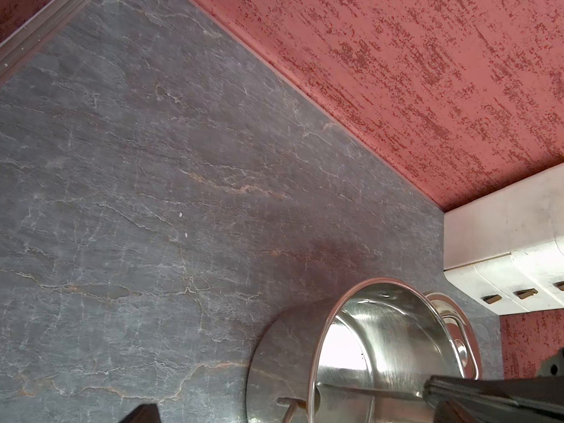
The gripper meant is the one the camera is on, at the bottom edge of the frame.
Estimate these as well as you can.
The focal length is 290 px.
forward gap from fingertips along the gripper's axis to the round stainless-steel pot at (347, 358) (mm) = 304
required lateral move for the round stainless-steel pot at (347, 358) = right
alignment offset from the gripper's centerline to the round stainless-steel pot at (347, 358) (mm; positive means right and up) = 87, -289
